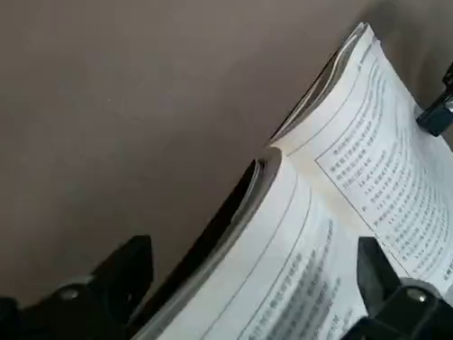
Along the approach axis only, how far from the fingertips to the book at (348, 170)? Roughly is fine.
6 centimeters

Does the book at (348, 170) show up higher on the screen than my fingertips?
yes

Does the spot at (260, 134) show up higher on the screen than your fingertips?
yes

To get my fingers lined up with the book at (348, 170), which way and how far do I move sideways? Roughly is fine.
right 5 centimeters

